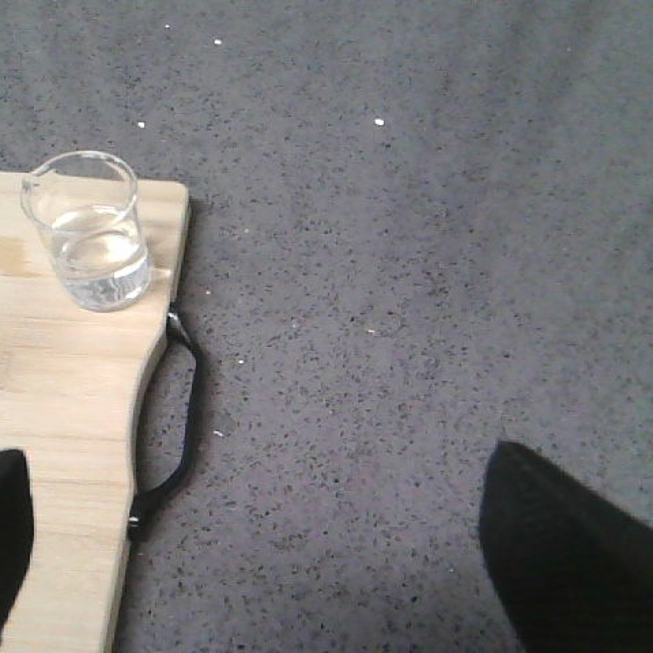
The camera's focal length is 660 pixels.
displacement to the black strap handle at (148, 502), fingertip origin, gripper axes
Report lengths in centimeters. Left by 5 centimeters, then down by 10 centimeters, then forward by 13 centimeters
